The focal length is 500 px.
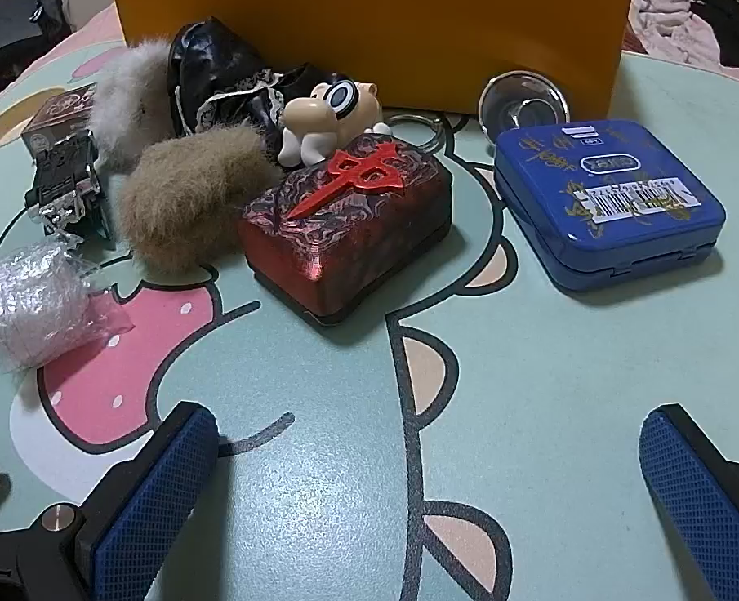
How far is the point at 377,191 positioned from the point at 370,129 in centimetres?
4.3

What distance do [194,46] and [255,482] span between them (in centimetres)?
16.2

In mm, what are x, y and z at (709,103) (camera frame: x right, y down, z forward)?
(182, -106, 211)

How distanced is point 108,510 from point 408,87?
0.190m

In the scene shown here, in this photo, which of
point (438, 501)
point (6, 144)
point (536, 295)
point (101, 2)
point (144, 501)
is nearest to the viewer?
point (144, 501)

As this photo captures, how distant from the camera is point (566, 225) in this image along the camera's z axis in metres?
0.130

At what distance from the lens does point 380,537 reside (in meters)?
0.101

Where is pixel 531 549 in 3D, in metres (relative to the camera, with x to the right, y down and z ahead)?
(0.033, 0.055, 0.095)

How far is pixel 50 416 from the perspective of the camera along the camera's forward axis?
126 millimetres

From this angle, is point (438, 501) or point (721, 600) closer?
point (721, 600)

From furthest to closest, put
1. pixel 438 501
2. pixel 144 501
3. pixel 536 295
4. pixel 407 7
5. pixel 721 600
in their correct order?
pixel 407 7 > pixel 536 295 > pixel 438 501 > pixel 144 501 > pixel 721 600

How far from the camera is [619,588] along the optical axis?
0.086 meters

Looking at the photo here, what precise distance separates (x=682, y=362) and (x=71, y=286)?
179mm

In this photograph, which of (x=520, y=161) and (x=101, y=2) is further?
(x=101, y=2)

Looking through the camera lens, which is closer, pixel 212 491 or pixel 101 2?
pixel 212 491

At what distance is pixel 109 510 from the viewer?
0.074 meters

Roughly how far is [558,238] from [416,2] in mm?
111

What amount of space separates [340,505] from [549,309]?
0.079 meters

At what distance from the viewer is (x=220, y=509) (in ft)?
0.354

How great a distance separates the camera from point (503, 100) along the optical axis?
0.583 feet

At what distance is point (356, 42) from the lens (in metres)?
0.189

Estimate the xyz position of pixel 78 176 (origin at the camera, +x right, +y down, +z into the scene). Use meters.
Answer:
(-0.109, -0.043, 0.161)

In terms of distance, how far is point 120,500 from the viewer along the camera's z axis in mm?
76
